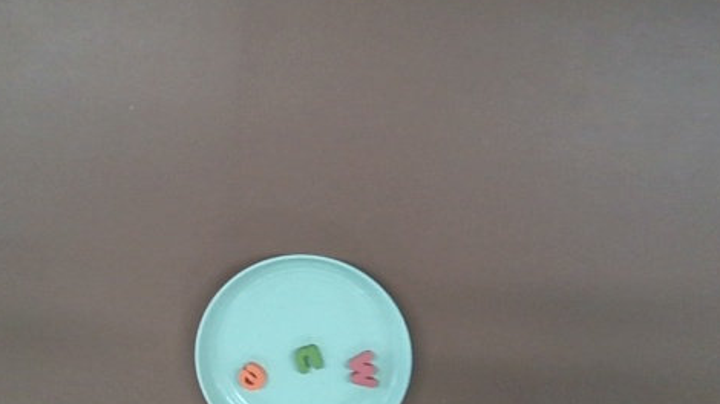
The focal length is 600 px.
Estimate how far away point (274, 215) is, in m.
0.544
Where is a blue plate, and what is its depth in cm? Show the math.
Position in the image: (291, 316)
Edge pixels: (196, 357), (411, 357)
Span in pixels = 411 - 196 = 215 px
Real span: about 19.8 cm
Distance = focal length * real span / span in pixels = 600 * 19.8 / 215 = 55.3 cm
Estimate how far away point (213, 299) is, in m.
0.532
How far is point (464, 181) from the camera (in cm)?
52.9
